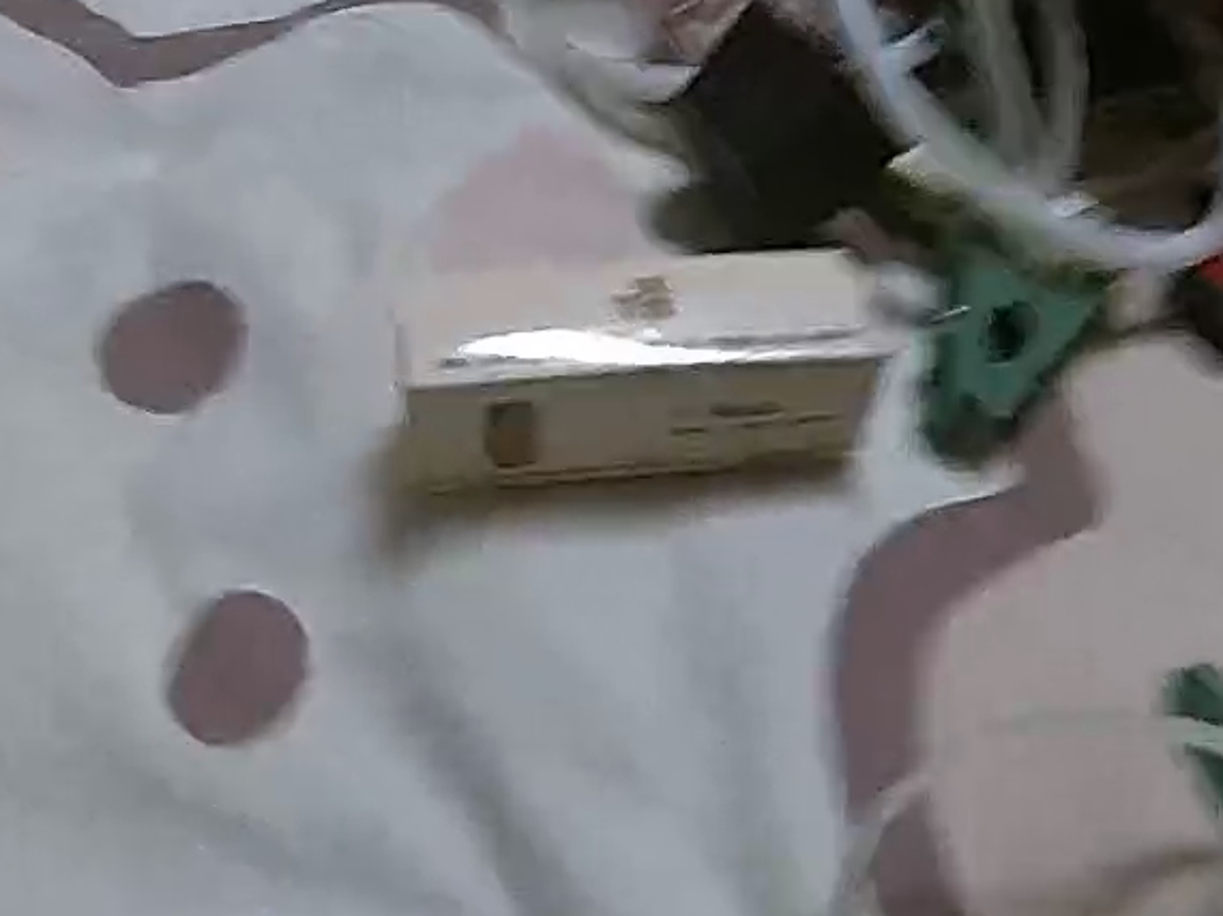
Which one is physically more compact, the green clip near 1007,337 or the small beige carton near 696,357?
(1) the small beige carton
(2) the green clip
2
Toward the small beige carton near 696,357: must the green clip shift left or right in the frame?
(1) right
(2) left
2
